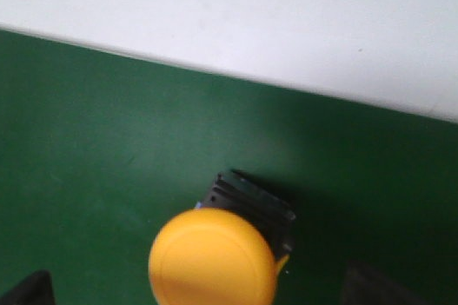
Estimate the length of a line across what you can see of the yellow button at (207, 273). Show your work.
True size ≈ 3.9 cm
Opposite edges: (149, 273), (275, 273)
Apparent size = 275 - 149 = 126 px
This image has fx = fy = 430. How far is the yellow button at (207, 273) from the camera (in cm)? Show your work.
Depth = focal length · true size / apparent size = 430 · 3.9 / 126 = 13.3 cm
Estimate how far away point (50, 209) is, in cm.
22.4
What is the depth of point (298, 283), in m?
0.20
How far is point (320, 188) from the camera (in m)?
0.19
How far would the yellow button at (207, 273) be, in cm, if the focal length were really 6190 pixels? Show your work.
Depth = focal length · true size / apparent size = 6190 · 3.9 / 126 = 191.6 cm
